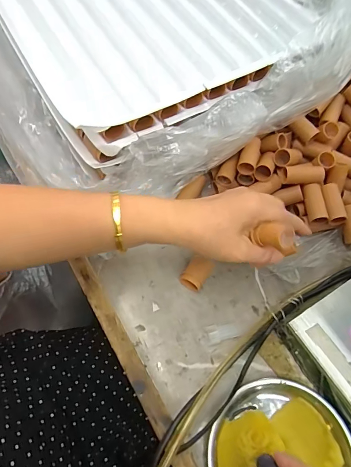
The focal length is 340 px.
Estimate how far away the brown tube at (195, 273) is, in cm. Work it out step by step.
Endpoints: (207, 258), (188, 288)
Real span ≈ 4.0 cm
Span in the image = sqrt((207 - 188)^2 + (288 - 258)^2) = 36 px
Depth = focal length * real span / span in the image = 340 * 4.0 / 36 = 37.8 cm
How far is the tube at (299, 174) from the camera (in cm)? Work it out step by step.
Endpoints: (278, 174), (324, 173)
Real span ≈ 5.4 cm
Span in the image = sqrt((324 - 278)^2 + (174 - 173)^2) = 46 px
Depth = focal length * real span / span in the image = 340 * 5.4 / 46 = 39.9 cm
